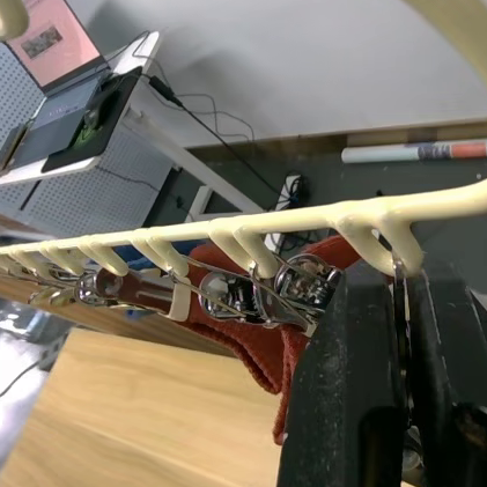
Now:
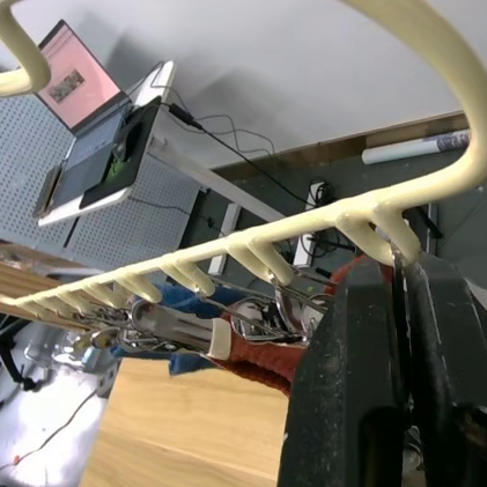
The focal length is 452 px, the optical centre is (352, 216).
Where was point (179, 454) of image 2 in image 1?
[118, 442]
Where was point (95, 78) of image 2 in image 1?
[74, 37]
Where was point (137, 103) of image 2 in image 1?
[115, 70]
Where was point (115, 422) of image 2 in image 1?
[52, 402]
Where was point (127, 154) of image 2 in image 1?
[100, 122]
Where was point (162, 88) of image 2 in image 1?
[144, 59]
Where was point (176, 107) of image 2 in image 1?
[157, 79]
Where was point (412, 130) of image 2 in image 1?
[394, 134]
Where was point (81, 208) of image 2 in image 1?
[43, 172]
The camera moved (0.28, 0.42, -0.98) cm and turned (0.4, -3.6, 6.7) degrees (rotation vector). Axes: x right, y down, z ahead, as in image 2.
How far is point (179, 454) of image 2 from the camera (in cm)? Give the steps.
Match in image 1: (118, 442)
Lens distortion: small
Corrected for the turn = (118, 442) rotated by (-0.4, 3.6, -6.7) degrees = (179, 463)
Disparity in y = 463 − 454 = 9 px, too small to triangulate
Depth ≈ 45.5 cm
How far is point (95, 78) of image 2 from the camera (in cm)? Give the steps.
Match in image 1: (74, 37)
Lens distortion: small
Corrected for the turn = (74, 37) rotated by (-0.4, 3.6, -6.7) degrees = (95, 78)
Disparity in x = 95 − 95 = 0 px, too small to triangulate
Depth ≈ 113.9 cm
